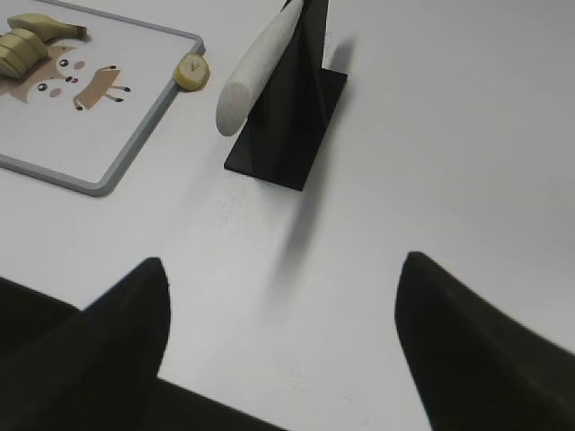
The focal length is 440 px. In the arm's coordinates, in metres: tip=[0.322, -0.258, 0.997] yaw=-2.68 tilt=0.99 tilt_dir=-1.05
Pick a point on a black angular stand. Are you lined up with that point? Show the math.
Black angular stand: at (301, 118)
Spot straight below the gripper: (311, 406)
Error right in the image ≈ 0.003 m
Error up in the image ≈ 0.255 m
Image right, in the arm's axes = (cos(yaw), sin(yaw)) = (cos(-2.68), sin(-2.68)) = (-0.895, -0.445)
Image up, in the arm's axes = (-sin(yaw), cos(yaw)) = (0.445, -0.895)
Move = error right × image right + error up × image up = 0.003 × (-0.895, -0.445) + 0.255 × (0.445, -0.895) = (0.111, -0.230) m
New position = tip + move = (0.322, -0.258) + (0.111, -0.230) = (0.433, -0.488) m
Length of the move = √(0.111² + (-0.230)²) = 0.255 m
Lined up (within 0.02 m)? 0.255 ≥ 0.02, so no
